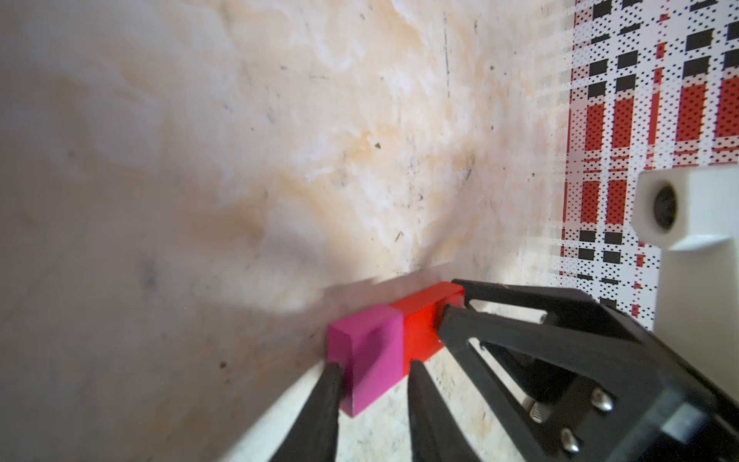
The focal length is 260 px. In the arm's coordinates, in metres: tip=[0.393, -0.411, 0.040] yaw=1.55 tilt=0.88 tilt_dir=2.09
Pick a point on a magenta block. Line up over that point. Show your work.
Magenta block: pixel (368, 343)
Going straight down, the gripper lands at: (361, 368)
Error right in the image: about 0.004 m
Error up in the image: about 0.008 m
Image right, in the arm's axes = (cos(yaw), sin(yaw)) = (cos(1.55), sin(1.55)) = (0.021, 1.000)
Image up, in the arm's axes = (-sin(yaw), cos(yaw)) = (-1.000, 0.021)
Move = error right * image right + error up * image up = 0.004 * (0.021, 1.000) + 0.008 * (-1.000, 0.021) = (-0.008, 0.004) m
New position = tip + move = (0.393, -0.411) + (-0.008, 0.004) = (0.385, -0.407) m
Distance to move = sqrt((-0.008)^2 + 0.004^2) = 0.009 m
Lined up already (within 0.02 m)? 0.009 < 0.02, so yes
